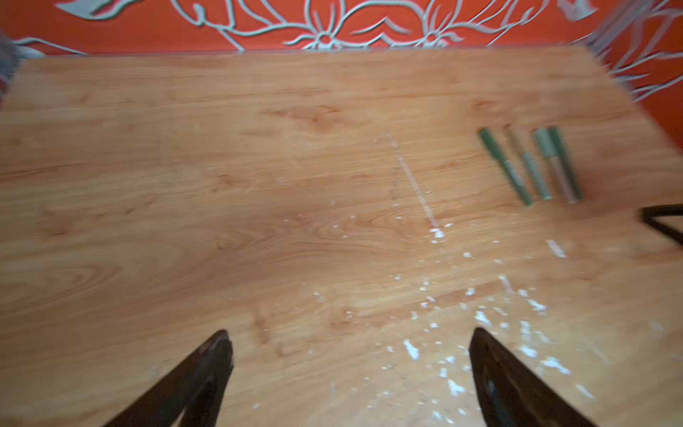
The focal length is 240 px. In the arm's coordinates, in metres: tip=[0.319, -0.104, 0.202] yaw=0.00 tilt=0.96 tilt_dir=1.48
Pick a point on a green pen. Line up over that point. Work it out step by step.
Green pen: at (487, 138)
Going straight down, the gripper lands at: (324, 341)
Offset right in the image ≈ 0.269 m
Offset up in the image ≈ 0.289 m
Image right, in the arm's axes = (cos(yaw), sin(yaw)) = (cos(0.00), sin(0.00)) = (1.000, 0.000)
Image up, in the arm's axes = (-sin(yaw), cos(yaw)) = (0.000, 1.000)
Move = offset right × image right + offset up × image up = 0.269 × (1.000, 0.000) + 0.289 × (0.000, 1.000) = (0.269, 0.289) m
Target = tip + move = (0.319, -0.104) + (0.269, 0.289) = (0.588, 0.185) m
Distance to move = √(0.269² + 0.289²) = 0.395 m
Lined up before moving (within 0.02 m)? 0.395 ≥ 0.02, so no
